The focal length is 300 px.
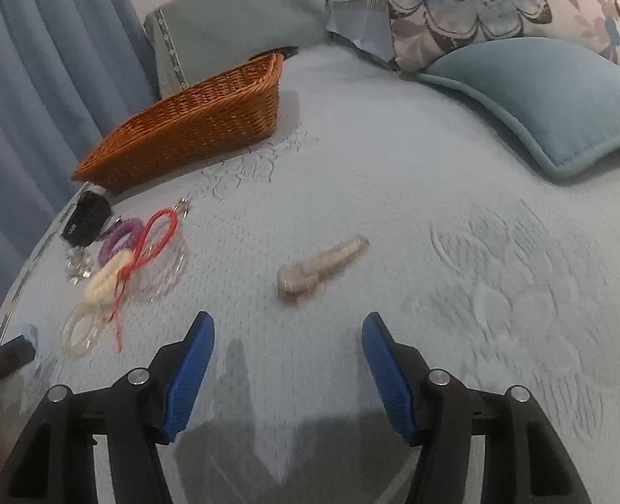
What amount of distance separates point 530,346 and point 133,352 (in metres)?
0.216

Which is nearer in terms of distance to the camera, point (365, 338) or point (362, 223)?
point (365, 338)

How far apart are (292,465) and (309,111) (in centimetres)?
34.1

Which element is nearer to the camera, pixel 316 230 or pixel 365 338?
pixel 365 338

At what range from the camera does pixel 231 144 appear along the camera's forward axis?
0.942 feet

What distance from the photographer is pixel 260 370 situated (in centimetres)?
12.7

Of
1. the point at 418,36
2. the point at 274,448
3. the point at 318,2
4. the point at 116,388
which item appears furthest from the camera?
the point at 318,2

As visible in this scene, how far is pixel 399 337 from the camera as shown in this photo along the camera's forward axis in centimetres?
12.4

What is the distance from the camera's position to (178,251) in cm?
20.0

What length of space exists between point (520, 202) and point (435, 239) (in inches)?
3.22

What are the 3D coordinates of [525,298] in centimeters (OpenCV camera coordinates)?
(11.1, 2.4, 12.1)

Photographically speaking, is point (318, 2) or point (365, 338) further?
point (318, 2)

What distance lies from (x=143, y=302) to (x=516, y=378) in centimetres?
21.9

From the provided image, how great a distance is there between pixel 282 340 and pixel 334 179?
125mm

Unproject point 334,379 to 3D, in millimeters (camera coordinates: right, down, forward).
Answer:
(11, 54, 117)

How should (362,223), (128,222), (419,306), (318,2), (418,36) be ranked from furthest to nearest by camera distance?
(318,2)
(418,36)
(128,222)
(362,223)
(419,306)

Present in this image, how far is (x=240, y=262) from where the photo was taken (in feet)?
0.578

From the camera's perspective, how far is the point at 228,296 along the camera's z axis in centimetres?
16.1

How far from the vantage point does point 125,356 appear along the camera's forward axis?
0.148 m

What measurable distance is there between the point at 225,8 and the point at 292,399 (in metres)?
1.291

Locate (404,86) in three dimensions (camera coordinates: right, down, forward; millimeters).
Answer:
(134, -226, 346)

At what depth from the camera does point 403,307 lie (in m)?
0.133

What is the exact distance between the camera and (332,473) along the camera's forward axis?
9.0 centimetres
